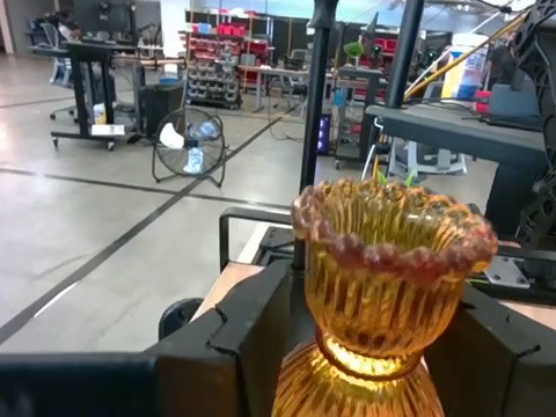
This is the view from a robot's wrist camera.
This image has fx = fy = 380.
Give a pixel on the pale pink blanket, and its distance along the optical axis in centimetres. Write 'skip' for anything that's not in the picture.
skip
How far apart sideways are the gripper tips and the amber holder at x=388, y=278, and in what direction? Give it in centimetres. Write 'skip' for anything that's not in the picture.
0.4 right
